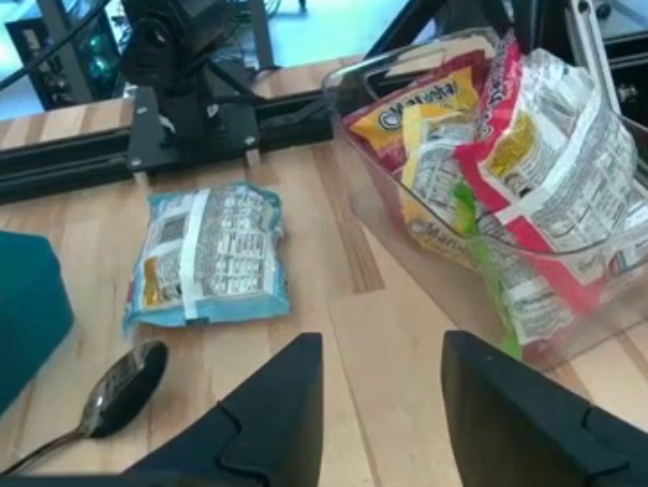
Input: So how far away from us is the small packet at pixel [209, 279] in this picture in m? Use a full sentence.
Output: Relative to the camera, the small packet at pixel [209, 279] sits at a depth of 0.392 meters.
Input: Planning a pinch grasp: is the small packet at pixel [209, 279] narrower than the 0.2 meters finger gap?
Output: Yes.
